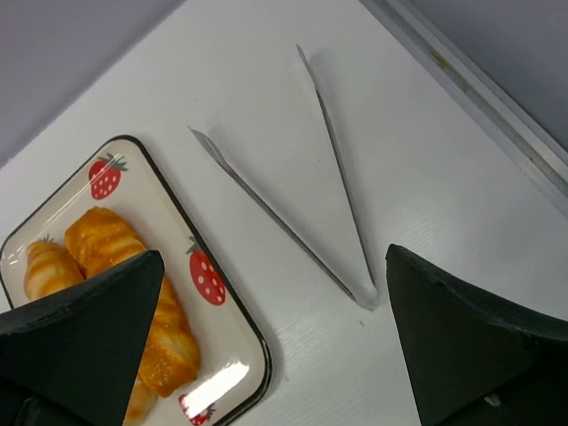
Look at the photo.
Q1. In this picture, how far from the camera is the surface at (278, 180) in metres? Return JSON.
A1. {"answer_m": 0.416}

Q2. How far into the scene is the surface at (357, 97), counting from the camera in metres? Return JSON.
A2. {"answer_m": 0.405}

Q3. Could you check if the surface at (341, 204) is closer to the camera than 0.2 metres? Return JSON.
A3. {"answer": false}

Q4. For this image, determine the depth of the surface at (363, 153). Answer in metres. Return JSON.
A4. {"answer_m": 0.391}

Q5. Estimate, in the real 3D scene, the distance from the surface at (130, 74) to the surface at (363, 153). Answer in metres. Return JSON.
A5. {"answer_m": 0.335}

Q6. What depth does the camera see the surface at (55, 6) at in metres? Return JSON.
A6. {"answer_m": 0.440}

